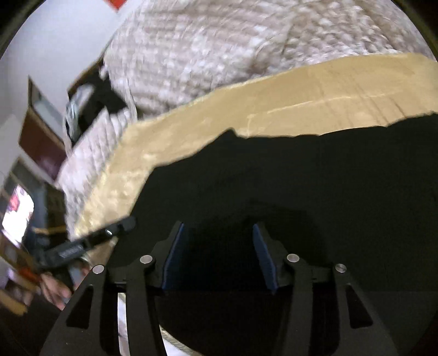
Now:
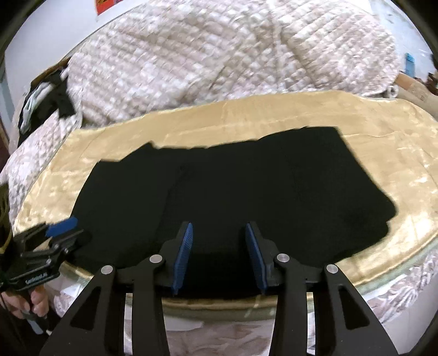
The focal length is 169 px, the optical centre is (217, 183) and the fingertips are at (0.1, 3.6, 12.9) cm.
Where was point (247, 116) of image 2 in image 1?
[347, 87]
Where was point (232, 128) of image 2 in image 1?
[338, 103]
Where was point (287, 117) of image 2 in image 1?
[394, 90]
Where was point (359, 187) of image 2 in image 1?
out of view
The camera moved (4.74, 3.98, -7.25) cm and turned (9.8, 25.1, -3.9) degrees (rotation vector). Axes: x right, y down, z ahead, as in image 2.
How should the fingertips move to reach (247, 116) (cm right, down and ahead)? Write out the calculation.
Same point in image 1: (347, 87)
Lens distortion: too large to triangulate
Estimated depth ≈ 32.3 cm
Right of the camera ≈ 6.0 cm
Down from the camera ≈ -13.8 cm
Offset = (right, down, depth) − fingertips = (6.0, -13.8, 32.3) − (0.1, 3.6, 12.9) = (5.9, -17.4, 19.4) cm
Would closing now pinch that exact spot? no
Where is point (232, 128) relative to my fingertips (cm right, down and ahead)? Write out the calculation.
Same point in image 1: (338, 103)
Lens distortion: too large to triangulate
Estimated depth ≈ 29.5 cm
Right of the camera ≈ 2.7 cm
Down from the camera ≈ -10.1 cm
Offset = (right, down, depth) − fingertips = (2.7, -10.1, 29.5) − (0.1, 3.6, 12.9) = (2.6, -13.7, 16.6) cm
Would closing now pinch that exact spot? no
